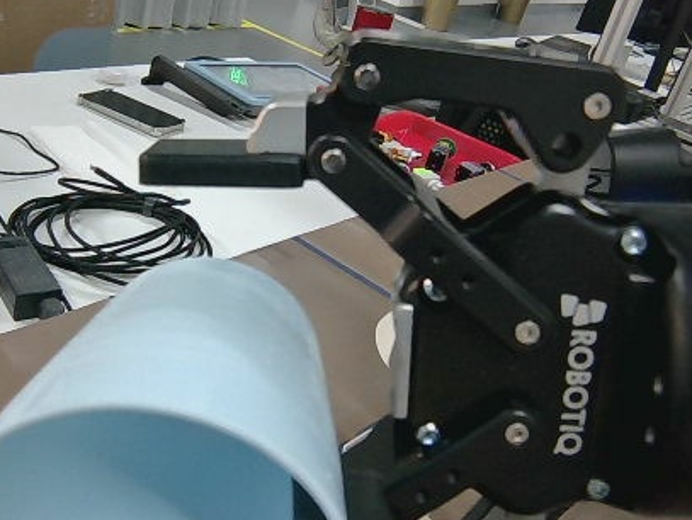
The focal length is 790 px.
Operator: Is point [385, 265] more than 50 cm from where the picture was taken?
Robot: Yes.
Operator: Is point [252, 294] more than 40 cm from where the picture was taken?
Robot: No.
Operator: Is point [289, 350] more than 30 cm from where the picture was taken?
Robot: No.
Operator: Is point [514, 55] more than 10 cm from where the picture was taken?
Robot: Yes.
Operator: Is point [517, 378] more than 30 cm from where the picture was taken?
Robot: No.
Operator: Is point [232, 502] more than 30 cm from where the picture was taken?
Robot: No.
